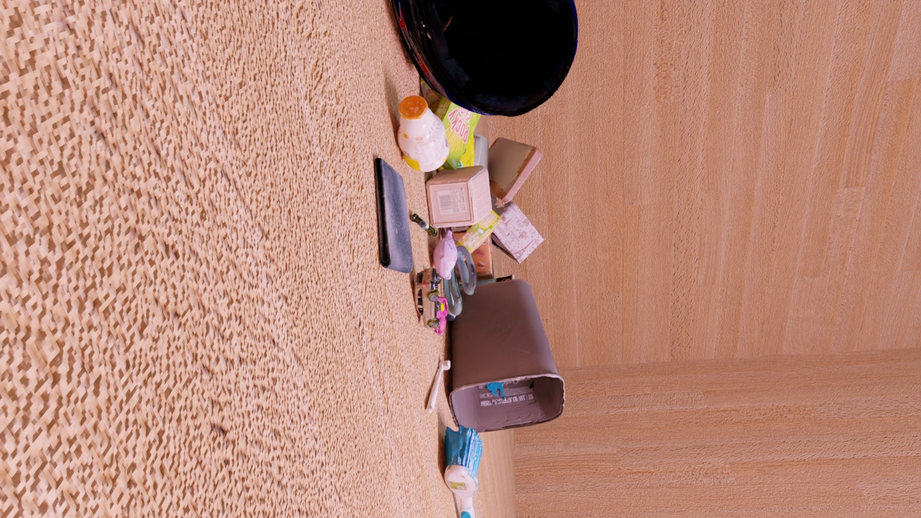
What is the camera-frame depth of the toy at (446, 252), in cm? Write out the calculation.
Edge pixels: (447, 230), (447, 279)
Actual size parallel to the image plane ~ 8.0 cm
Size in pixels = 279 - 230 = 49 px
Focal length ~ 660 px
Depth = focal length * actual size / size in pixels = 660 * 8.0 / 49 = 107.8 cm
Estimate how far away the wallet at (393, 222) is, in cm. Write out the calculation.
Edge pixels: (387, 163), (396, 271)
Actual size parallel to the image plane ~ 12.2 cm
Size in pixels = sqrt((396 - 387)**2 + (271 - 163)**2) = 108 px
Depth = focal length * actual size / size in pixels = 660 * 12.2 / 108 = 74.6 cm
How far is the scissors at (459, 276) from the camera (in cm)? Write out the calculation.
Edge pixels: (470, 252), (447, 318)
Actual size parallel to the image plane ~ 12.0 cm
Size in pixels = sqrt((470 - 447)**2 + (318 - 252)**2) = 70 px
Depth = focal length * actual size / size in pixels = 660 * 12.0 / 70 = 113.1 cm
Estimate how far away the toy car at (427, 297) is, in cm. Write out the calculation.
Edge pixels: (430, 267), (437, 333)
Actual size parallel to the image plane ~ 8.9 cm
Size in pixels = sqrt((437 - 430)**2 + (333 - 267)**2) = 66 px
Depth = focal length * actual size / size in pixels = 660 * 8.9 / 66 = 89.0 cm
